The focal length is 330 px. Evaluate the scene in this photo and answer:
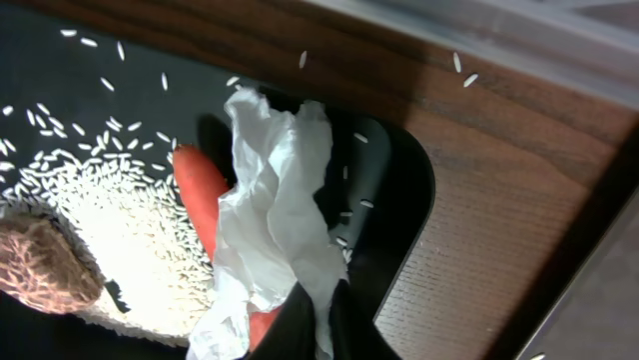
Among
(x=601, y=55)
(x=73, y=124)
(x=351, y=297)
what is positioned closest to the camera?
(x=351, y=297)

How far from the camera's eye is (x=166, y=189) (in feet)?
0.517

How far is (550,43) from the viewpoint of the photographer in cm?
11.6

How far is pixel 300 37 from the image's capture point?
12.6 centimetres

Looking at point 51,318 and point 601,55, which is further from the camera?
point 51,318

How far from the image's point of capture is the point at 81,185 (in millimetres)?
163

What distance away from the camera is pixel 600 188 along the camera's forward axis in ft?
0.441

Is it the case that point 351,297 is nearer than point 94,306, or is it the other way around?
point 351,297

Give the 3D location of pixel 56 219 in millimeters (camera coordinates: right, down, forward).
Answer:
(-144, 21, 174)

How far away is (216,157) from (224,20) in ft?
0.188

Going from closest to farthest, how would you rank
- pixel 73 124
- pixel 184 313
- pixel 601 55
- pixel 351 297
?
pixel 351 297 → pixel 601 55 → pixel 73 124 → pixel 184 313

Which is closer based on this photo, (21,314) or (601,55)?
(601,55)

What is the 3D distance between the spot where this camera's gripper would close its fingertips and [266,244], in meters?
0.027

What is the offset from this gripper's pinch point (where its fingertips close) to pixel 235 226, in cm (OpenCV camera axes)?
(-3.0, -1.7, 2.1)

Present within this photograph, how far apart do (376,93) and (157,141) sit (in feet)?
0.330

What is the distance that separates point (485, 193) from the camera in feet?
0.465

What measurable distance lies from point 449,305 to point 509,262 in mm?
38

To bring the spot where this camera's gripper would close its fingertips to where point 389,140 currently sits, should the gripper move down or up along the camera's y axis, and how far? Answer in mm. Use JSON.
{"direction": "up", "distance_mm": 50}

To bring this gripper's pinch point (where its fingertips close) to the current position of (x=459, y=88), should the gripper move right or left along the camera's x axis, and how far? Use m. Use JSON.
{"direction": "right", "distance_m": 0.055}

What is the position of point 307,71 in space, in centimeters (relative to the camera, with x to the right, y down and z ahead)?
(-0.6, -4.4, 13.0)

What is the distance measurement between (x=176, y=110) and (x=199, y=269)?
0.283 ft

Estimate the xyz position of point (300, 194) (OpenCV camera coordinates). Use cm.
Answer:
(-0.7, 0.4, 10.2)

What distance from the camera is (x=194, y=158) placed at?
12.9 centimetres

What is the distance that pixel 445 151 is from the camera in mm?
136

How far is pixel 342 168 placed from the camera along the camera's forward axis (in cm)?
14.3

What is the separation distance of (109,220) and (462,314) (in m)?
0.192
